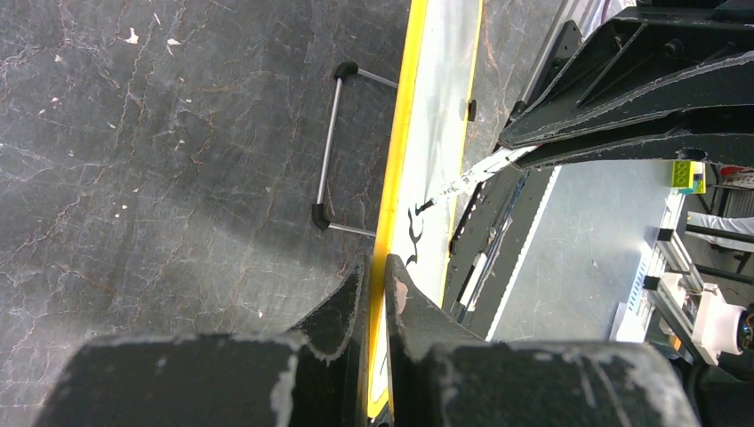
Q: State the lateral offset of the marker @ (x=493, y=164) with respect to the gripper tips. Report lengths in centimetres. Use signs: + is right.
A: +6.2
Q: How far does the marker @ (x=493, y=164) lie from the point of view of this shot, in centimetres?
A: 20.6
